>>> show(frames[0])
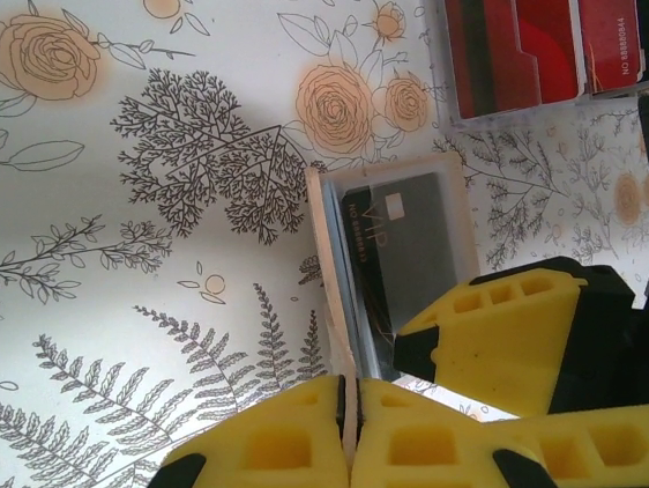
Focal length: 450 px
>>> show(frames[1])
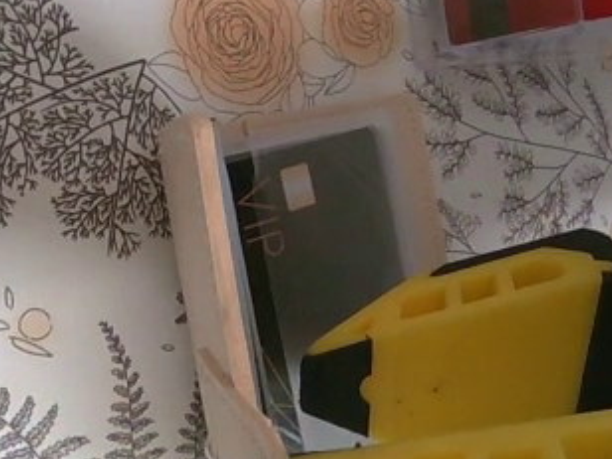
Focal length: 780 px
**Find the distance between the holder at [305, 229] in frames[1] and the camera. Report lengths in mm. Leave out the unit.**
194

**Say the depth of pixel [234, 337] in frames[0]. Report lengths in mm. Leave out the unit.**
172

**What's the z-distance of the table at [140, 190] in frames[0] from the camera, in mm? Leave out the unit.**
155

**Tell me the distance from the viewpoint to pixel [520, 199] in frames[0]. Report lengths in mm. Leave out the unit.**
262

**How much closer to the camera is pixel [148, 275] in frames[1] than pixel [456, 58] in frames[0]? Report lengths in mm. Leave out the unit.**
34

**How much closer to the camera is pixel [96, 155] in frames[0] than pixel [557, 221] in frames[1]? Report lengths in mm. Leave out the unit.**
129

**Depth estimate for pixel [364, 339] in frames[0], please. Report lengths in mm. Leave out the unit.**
189

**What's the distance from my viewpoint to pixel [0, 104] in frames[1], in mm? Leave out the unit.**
167

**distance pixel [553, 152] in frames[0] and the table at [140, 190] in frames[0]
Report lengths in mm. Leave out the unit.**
246

